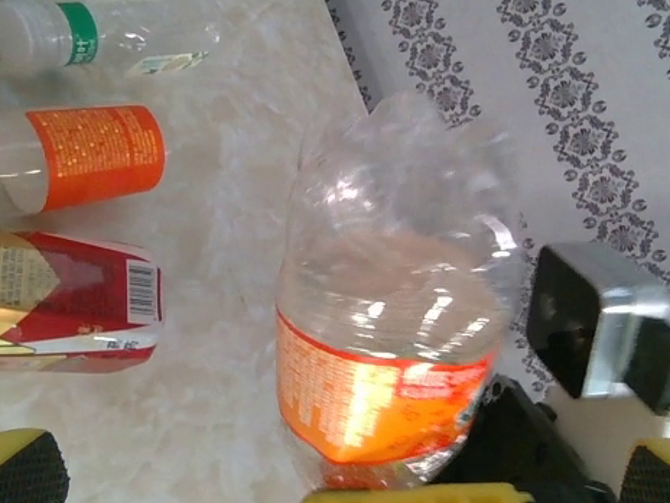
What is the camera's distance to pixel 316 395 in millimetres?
146

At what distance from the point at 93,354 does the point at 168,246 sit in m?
0.136

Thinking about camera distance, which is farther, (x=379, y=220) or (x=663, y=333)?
(x=663, y=333)

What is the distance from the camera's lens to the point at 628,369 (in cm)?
17.1

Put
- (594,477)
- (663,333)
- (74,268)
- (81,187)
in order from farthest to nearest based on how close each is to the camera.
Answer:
(81,187)
(74,268)
(594,477)
(663,333)

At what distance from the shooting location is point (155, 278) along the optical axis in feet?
1.028

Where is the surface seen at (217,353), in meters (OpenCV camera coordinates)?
(-0.085, 0.073, 0.410)

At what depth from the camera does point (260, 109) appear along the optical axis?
54.2cm

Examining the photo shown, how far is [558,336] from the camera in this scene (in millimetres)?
190

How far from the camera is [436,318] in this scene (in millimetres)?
131

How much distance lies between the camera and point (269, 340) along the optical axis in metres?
0.453

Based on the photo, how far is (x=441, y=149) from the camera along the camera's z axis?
13.4 centimetres

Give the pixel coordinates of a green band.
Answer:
(78, 32)

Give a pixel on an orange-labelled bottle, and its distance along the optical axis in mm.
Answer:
[44, 161], 295 mm

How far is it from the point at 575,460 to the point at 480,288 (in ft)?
0.333

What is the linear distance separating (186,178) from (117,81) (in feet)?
0.282

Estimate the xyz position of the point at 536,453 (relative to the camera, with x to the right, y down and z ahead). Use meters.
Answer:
(0.068, 0.068, 0.190)

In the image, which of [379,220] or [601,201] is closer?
[379,220]

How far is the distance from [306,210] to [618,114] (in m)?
0.593
